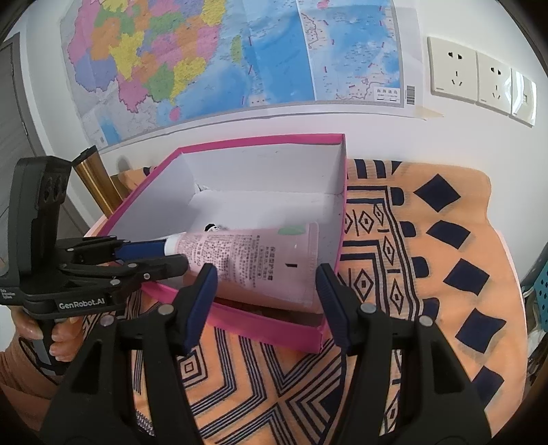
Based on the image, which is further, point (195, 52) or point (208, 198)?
point (208, 198)

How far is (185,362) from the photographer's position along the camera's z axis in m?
0.179

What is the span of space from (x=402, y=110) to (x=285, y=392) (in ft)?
1.198

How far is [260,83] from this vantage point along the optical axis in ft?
0.897

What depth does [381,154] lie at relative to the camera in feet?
0.916

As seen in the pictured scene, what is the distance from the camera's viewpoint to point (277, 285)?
12.2 centimetres

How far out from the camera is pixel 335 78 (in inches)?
9.21

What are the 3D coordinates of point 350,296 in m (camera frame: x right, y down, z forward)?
(0.037, 0.035, 0.082)

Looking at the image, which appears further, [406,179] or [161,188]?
[161,188]

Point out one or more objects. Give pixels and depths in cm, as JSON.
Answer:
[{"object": "tube", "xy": [253, 260], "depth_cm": 12.8}, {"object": "map", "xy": [240, 51], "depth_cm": 24.5}, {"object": "orange patterned cloth", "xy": [411, 274], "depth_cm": 19.9}, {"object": "gold post", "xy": [94, 181], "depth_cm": 38.9}]

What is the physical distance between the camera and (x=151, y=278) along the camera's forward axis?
0.136 m

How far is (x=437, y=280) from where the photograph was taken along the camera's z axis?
179 millimetres

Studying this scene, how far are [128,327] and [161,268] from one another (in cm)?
8.4

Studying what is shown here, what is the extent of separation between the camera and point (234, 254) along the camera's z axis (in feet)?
0.447

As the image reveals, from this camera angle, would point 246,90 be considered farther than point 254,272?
Yes

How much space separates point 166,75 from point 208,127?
0.461ft

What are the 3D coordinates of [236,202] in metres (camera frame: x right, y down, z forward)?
(-0.051, -0.022, 0.362)

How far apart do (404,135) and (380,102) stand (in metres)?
0.061
